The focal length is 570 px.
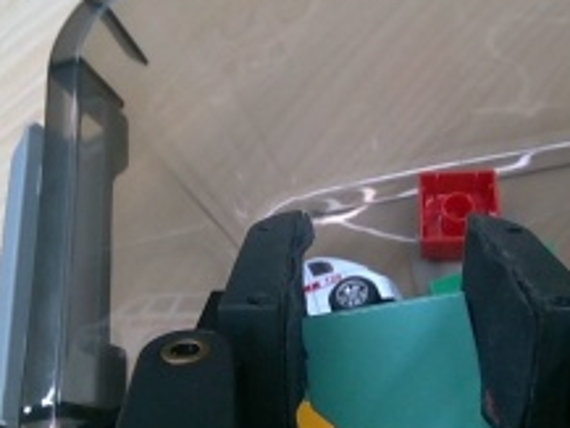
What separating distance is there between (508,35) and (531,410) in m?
0.26

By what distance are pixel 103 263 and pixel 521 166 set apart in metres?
0.19

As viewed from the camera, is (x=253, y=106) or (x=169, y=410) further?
(x=253, y=106)

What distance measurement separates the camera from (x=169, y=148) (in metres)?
0.21

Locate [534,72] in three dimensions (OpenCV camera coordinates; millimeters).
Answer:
(126, -71, 278)

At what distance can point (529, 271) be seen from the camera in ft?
0.27

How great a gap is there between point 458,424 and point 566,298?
0.03 meters

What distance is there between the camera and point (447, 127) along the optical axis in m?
0.28

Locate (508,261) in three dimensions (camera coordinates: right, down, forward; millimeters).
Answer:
(35, 7, 85)

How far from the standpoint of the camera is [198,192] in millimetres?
225

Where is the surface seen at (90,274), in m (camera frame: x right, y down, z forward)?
(-0.047, 0.015, 0.143)

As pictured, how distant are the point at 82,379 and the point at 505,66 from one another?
9.74 inches

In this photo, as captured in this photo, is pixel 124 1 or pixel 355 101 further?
pixel 355 101

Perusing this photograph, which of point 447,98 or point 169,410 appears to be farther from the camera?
point 447,98

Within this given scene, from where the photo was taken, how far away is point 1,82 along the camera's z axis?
36.2 centimetres

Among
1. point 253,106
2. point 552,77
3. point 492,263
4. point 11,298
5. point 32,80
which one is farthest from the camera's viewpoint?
point 32,80

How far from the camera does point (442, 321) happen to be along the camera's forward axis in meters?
0.10

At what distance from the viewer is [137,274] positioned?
16.6cm

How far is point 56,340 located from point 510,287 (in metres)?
0.10

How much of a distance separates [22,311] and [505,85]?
0.24 meters

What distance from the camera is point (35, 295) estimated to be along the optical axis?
13.6 cm

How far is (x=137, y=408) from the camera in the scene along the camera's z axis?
2.45 inches

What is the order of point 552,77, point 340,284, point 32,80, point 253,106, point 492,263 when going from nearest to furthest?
point 492,263 < point 340,284 < point 253,106 < point 552,77 < point 32,80
